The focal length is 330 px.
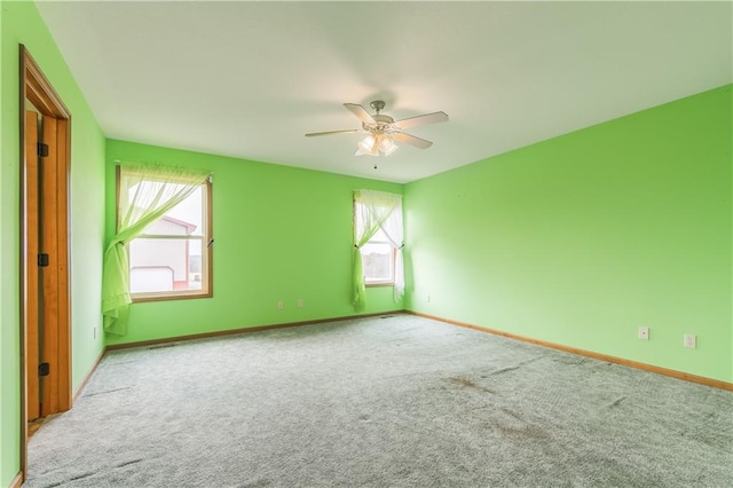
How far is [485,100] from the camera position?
2818 millimetres

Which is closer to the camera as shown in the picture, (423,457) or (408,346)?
(423,457)

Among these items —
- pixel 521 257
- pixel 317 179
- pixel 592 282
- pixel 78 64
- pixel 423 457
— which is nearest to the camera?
pixel 423 457

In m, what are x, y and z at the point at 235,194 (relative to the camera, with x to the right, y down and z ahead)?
(-1.77, -0.67, 4.41)

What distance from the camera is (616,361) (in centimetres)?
319

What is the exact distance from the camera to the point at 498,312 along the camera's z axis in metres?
4.37

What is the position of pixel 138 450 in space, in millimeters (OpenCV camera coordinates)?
(-1250, 1131, 1788)

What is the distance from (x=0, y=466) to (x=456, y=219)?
482cm

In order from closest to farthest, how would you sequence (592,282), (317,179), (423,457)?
(423,457) < (592,282) < (317,179)

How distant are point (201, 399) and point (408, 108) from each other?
292 centimetres

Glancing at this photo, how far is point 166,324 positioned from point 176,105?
254 cm

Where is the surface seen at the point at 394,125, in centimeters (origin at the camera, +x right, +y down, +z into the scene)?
(24, -99, 274)

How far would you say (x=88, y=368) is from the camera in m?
2.81

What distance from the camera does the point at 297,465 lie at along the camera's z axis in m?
1.66

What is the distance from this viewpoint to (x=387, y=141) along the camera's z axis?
2949mm

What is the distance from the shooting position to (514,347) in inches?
148

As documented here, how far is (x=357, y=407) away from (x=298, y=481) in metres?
0.80

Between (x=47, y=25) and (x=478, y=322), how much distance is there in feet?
16.4

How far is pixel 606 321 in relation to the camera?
10.8 feet

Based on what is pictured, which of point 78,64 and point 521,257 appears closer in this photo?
point 78,64

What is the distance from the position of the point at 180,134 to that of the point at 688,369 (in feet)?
17.5

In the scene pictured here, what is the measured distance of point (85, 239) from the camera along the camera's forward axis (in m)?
2.73

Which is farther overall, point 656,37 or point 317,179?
point 317,179
